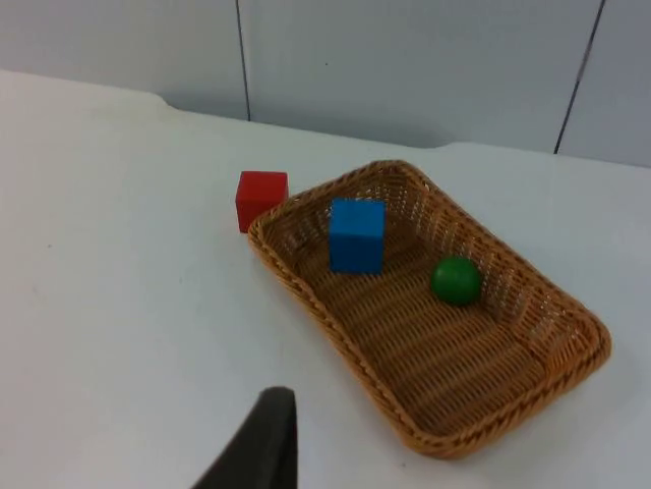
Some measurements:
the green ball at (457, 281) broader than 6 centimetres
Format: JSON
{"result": false}
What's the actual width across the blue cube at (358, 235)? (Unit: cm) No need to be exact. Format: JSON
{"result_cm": 5}
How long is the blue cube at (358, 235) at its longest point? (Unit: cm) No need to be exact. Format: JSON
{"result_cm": 7}
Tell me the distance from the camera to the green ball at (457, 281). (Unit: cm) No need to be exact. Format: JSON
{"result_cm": 55}
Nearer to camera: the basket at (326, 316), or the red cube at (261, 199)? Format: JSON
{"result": "basket"}
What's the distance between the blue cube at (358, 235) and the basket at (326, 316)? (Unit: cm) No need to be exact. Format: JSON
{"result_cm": 9}
